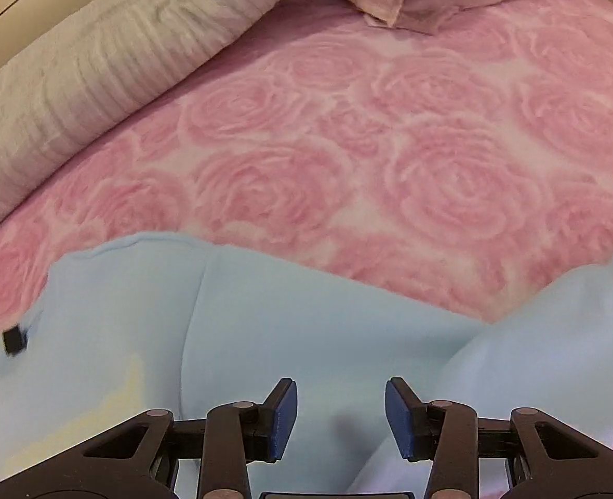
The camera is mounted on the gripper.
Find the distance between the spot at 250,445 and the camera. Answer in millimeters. It's 85 millimeters away.
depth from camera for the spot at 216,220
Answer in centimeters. About 29.8 centimeters.
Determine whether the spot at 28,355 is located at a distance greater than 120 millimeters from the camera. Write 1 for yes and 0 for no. 1
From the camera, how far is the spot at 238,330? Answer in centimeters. About 24.3 centimeters.
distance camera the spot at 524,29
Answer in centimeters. About 34.2 centimeters from the camera.
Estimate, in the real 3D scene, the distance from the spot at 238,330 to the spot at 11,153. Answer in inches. It's about 16.5 inches.
